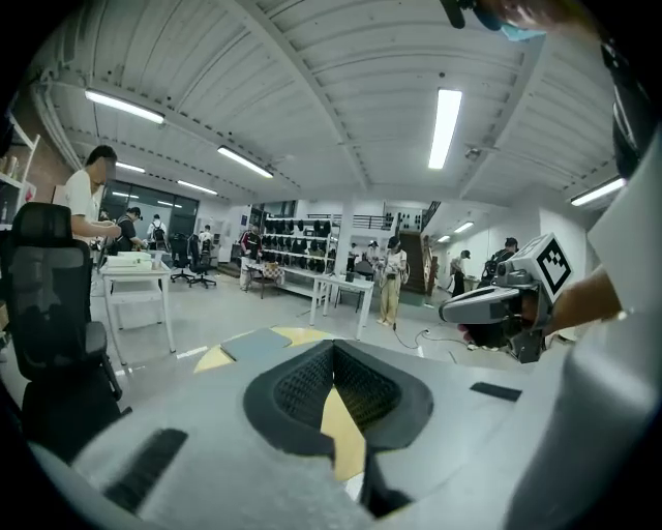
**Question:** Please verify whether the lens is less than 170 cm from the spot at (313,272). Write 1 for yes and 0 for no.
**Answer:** 0

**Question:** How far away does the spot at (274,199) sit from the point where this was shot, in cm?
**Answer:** Approximately 479.4 cm.

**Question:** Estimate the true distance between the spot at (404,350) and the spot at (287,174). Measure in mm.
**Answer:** roughly 4299 mm

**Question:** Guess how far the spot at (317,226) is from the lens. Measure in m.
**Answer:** Somewhere near 3.411 m.

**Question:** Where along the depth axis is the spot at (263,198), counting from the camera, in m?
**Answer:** Approximately 4.941 m.

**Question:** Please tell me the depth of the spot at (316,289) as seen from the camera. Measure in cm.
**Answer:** I'd estimate 231.4 cm.

